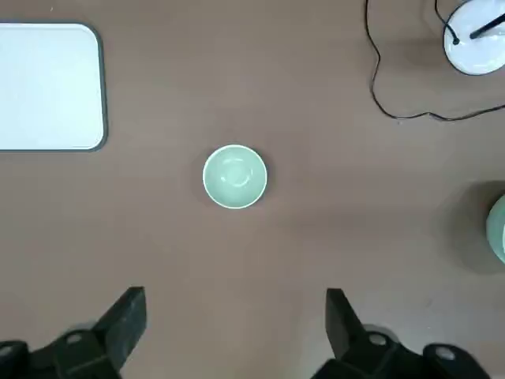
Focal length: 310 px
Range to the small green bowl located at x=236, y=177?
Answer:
The depth is 24.4 inches.
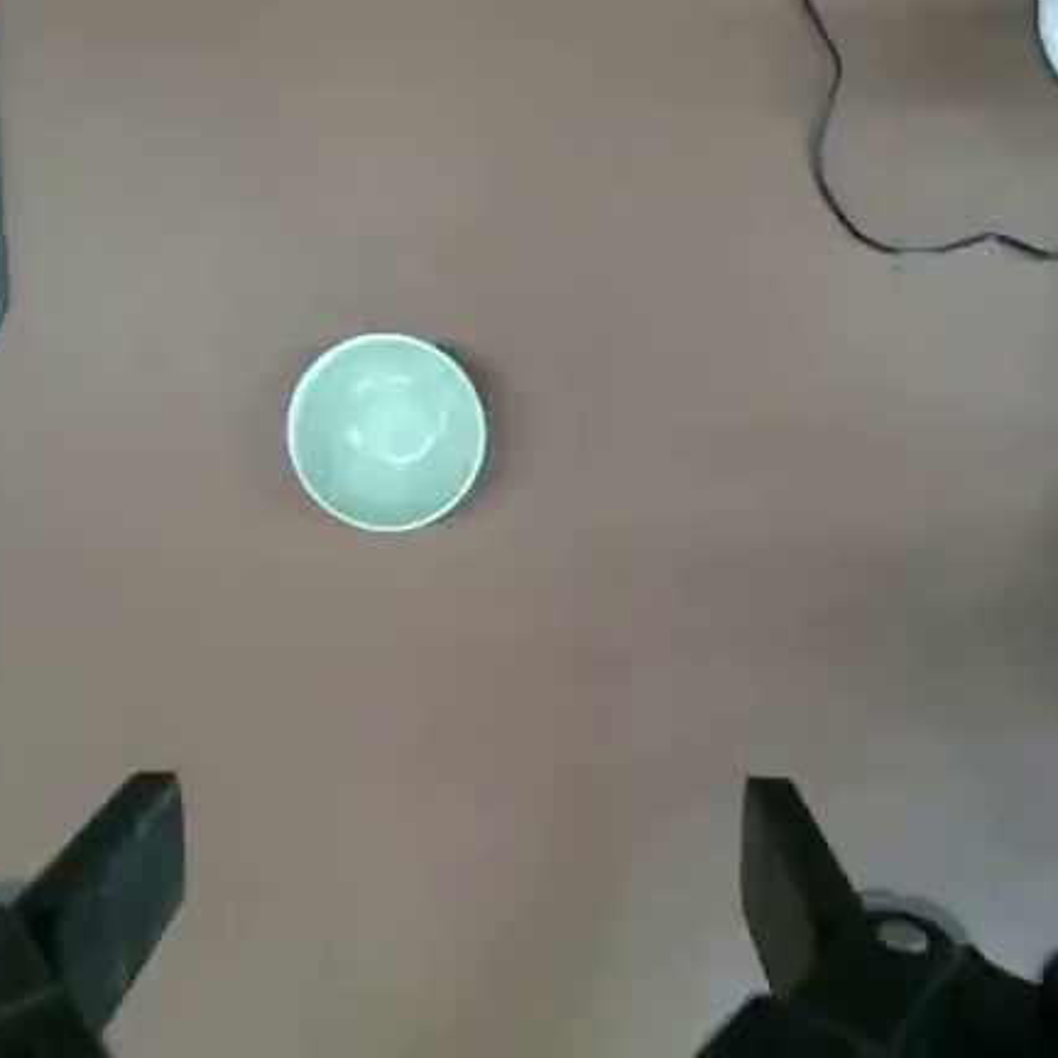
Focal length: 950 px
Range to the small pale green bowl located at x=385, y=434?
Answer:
The depth is 24.6 inches.
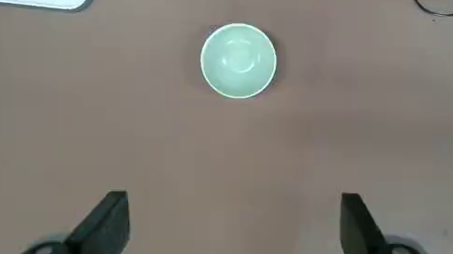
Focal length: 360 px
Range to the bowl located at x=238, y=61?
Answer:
The depth is 24.5 inches.
